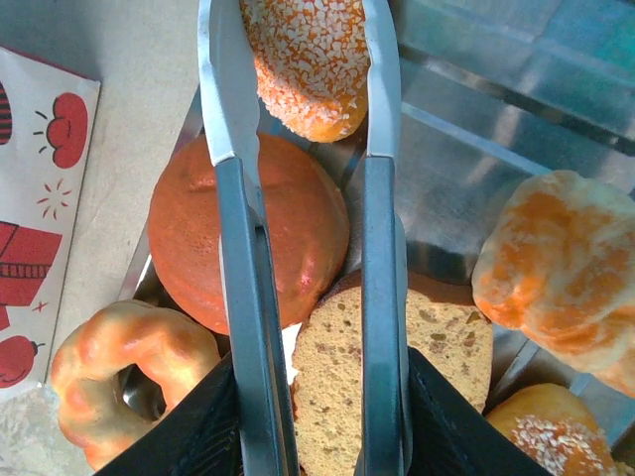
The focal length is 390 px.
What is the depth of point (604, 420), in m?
0.159
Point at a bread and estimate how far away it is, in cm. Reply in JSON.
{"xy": [448, 331], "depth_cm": 15.2}
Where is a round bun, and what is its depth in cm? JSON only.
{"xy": [310, 49], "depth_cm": 13.1}
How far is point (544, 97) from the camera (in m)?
0.155
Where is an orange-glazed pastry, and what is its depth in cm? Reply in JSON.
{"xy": [554, 275], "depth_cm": 12.0}
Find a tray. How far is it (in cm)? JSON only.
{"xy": [470, 146], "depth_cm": 16.5}
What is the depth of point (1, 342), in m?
0.226
